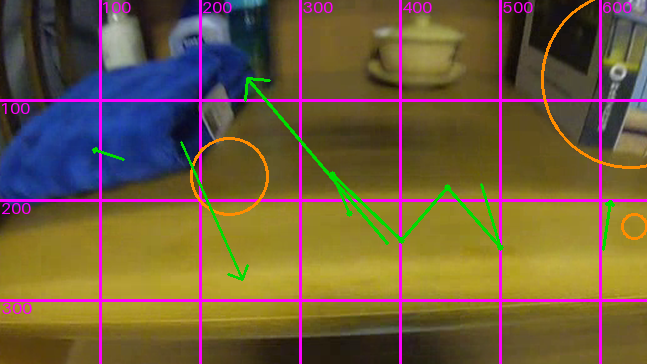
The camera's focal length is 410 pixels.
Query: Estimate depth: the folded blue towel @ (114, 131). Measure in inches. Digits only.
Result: 9.3
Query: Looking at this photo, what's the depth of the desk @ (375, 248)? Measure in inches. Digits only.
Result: 6.7
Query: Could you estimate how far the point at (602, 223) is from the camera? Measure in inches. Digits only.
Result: 6.8
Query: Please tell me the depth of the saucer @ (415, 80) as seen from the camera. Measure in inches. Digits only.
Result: 14.2
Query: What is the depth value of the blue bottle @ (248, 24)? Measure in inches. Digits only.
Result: 14.4
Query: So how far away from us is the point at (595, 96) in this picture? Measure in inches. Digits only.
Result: 9.4
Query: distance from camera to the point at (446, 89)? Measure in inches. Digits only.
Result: 15.1
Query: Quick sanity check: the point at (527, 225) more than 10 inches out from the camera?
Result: nope
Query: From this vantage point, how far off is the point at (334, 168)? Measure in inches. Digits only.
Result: 9.5
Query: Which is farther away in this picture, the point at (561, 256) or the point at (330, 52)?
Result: point at (330, 52)
